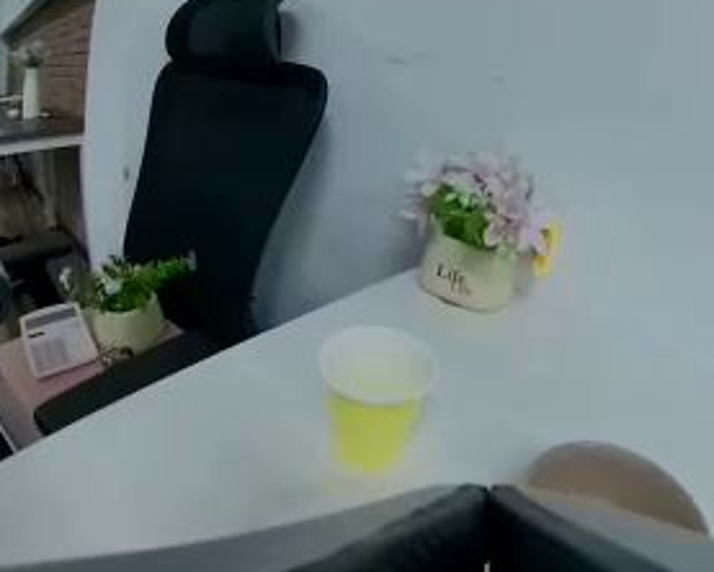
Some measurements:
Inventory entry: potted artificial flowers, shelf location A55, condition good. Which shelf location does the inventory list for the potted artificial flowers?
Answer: The inventory lists them at shelf location A55.
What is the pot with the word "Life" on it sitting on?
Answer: It is sitting on the white table.
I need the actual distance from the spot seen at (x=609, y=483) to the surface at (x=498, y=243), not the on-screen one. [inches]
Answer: 10.1 in
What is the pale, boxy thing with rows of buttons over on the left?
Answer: A desk phone
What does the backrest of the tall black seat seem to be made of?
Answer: Black mesh fabric
